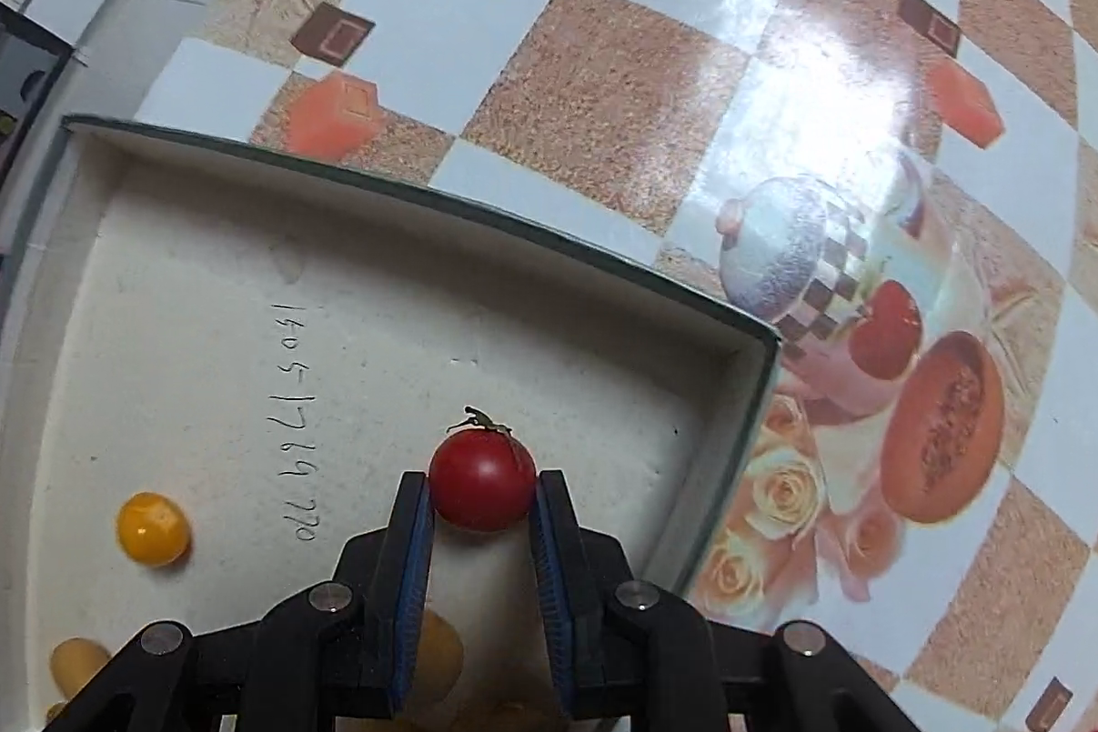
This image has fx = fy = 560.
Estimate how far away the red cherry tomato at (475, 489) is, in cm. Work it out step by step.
Real size ≈ 2.3 cm
Edge pixels: (454, 526), (511, 431)
Size in pixels = sqrt((511 - 454)^2 + (526 - 431)^2) = 111 px
Depth = focal length * real size / size in pixels = 560 * 2.3 / 111 = 11.6 cm
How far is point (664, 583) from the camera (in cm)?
10.3
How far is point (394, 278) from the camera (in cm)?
13.9
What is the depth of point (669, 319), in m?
0.113
